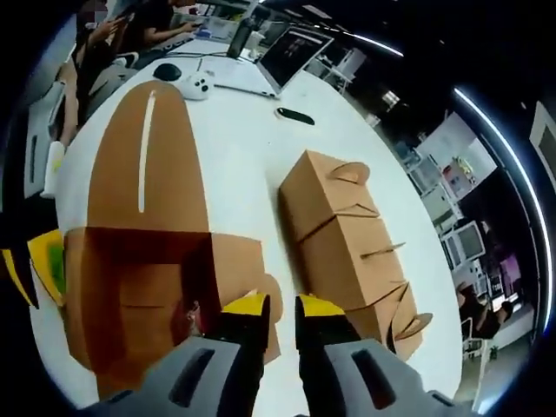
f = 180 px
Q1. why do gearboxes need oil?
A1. Oil cuts friction and wear between the gear teeth and helps carry heat away.

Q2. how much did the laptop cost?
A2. Can't tell, the photo doesn't show what was paid for it.

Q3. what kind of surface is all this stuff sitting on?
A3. a white tabletop

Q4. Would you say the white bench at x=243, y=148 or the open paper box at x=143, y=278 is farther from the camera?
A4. The white bench.

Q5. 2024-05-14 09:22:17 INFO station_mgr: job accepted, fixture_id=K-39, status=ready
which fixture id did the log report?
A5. K-39

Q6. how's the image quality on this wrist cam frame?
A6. It's a bit soft and heavily fisheye-distorted, with a dark background and dark corners.

